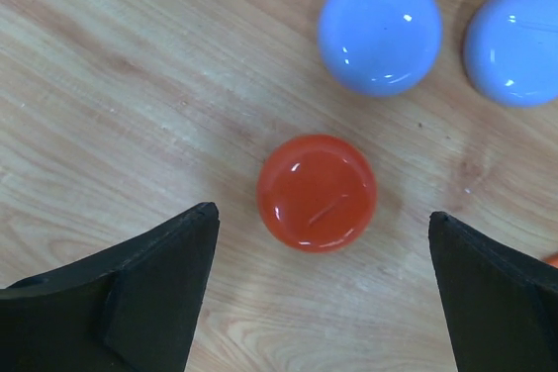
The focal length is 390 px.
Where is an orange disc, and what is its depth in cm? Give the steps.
Position in the image: (318, 183)
Edges: (257, 193), (376, 193)
Size in the image = 376 - 257 = 119 px
True size ~ 4.8 cm
Depth = focal length * true size / size in the image = 390 * 4.8 / 119 = 15.7 cm
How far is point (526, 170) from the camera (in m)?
0.18
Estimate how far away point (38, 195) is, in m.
0.17
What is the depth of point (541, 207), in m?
0.18
